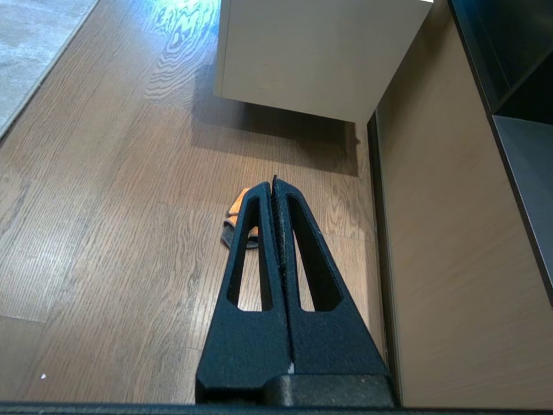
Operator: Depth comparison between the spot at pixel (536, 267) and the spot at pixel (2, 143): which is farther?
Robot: spot at pixel (2, 143)
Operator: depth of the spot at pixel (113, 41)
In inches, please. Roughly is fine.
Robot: 42
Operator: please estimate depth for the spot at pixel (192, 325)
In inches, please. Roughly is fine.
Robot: 27
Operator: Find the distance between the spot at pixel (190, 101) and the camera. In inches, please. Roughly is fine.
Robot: 40
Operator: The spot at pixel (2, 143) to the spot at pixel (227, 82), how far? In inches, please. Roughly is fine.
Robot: 22
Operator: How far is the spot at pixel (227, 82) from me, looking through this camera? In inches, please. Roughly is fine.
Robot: 33
